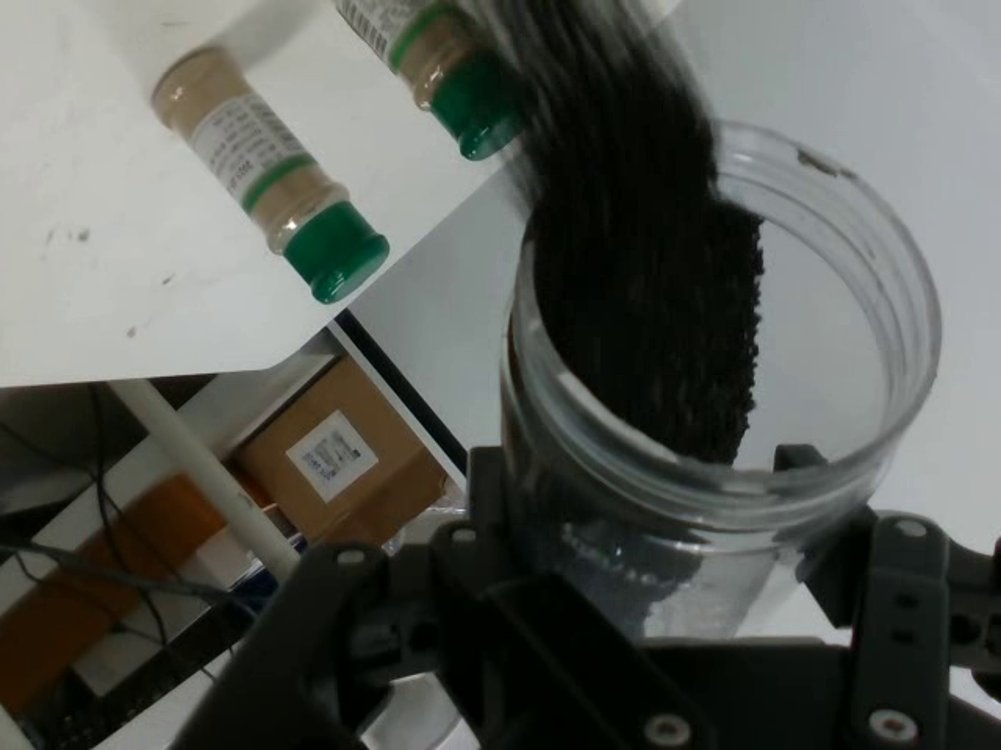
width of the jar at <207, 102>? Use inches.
Approximately 1.3 inches
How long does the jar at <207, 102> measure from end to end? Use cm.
Approximately 10.4 centimetres
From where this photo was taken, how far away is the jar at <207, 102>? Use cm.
Approximately 35.5 centimetres
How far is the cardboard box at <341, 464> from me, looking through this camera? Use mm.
Approximately 1304 millimetres
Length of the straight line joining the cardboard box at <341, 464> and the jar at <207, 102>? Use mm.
Approximately 981 millimetres
